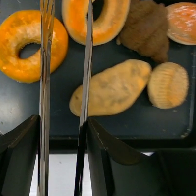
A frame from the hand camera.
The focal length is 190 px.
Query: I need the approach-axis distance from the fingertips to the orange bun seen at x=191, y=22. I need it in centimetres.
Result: Along the gripper's pointing direction, the orange bun seen at x=191, y=22 lies ahead of the fingertips by 16.8 centimeters.
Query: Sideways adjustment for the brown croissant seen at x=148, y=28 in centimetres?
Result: Seen from the wrist camera, the brown croissant seen at x=148, y=28 is offset from the fingertips by 10.7 centimeters to the right.
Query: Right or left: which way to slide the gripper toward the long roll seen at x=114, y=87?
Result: In the photo, the long roll seen at x=114, y=87 is found to the right of the gripper.
